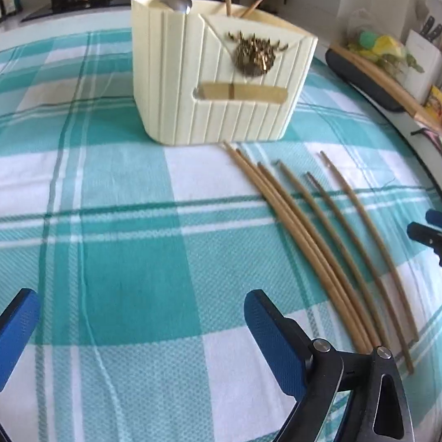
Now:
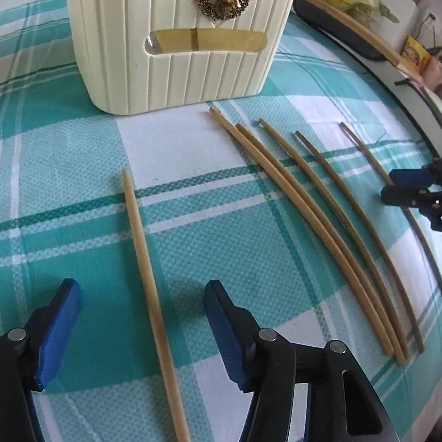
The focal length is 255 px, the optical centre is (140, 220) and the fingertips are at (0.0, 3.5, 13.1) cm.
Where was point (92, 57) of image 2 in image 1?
[153, 97]
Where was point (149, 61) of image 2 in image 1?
[194, 106]
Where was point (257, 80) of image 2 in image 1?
[278, 128]
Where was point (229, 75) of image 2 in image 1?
[256, 122]
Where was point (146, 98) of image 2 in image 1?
[189, 134]
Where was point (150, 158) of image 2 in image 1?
[187, 179]
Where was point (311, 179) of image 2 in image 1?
[314, 211]
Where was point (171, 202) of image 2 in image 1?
[200, 214]
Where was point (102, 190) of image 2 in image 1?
[149, 198]
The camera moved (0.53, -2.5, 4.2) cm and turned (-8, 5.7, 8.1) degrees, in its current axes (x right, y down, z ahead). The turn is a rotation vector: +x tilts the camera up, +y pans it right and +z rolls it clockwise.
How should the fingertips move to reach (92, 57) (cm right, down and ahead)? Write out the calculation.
Same point in image 1: (153, 97)
Lens distortion: too large to triangulate
Depth by eye ≈ 13.6 cm
Right of the camera ≈ -3.1 cm
Down from the camera ≈ -10.4 cm
Offset = (right, down, depth) - fingertips = (-3.1, -10.4, 13.6) - (0.0, 3.5, 13.1) = (-3.1, -13.9, 0.5) cm
Between the fingers? no
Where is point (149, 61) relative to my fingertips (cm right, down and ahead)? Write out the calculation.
Same point in image 1: (194, 106)
Lens distortion: too large to triangulate
Depth by eye ≈ 13.8 cm
Right of the camera ≈ 0.6 cm
Down from the camera ≈ -10.0 cm
Offset = (right, down, depth) - fingertips = (0.6, -10.0, 13.8) - (0.0, 3.5, 13.1) = (0.6, -13.5, 0.7) cm
Between the fingers? no
